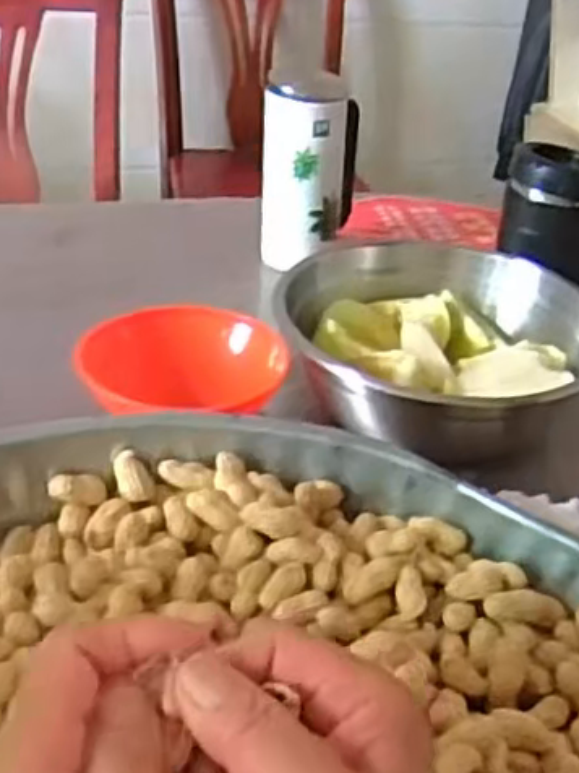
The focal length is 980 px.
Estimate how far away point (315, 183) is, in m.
0.80
